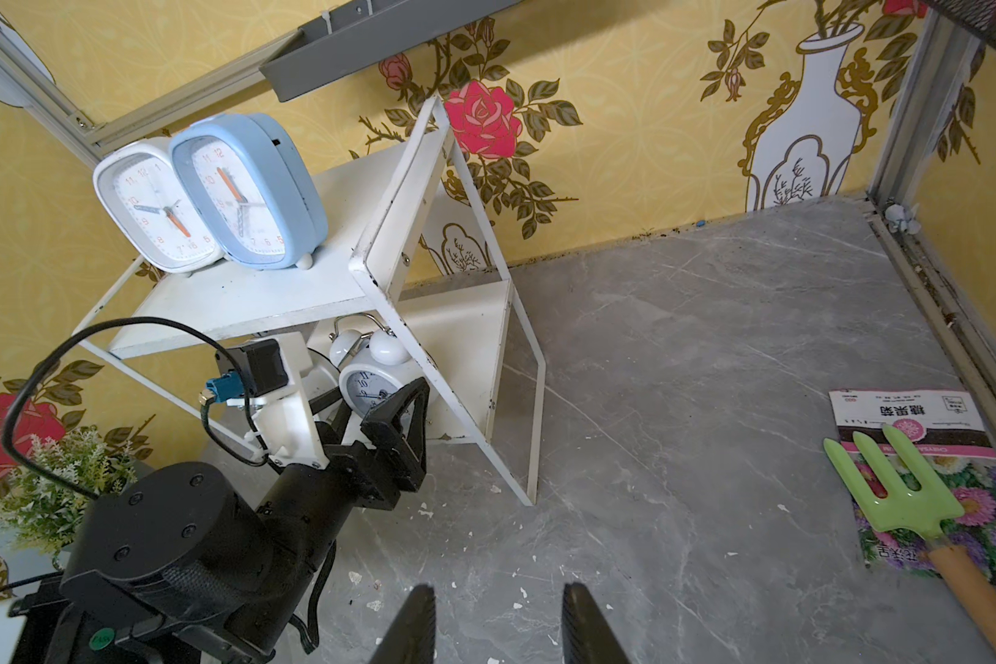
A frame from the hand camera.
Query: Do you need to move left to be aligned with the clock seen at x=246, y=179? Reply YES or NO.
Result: YES
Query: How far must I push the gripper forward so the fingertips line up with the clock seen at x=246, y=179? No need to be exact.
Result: 24 cm or so.
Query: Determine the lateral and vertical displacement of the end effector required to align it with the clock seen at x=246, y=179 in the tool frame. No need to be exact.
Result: Move the gripper 17 cm to the left and 7 cm up.
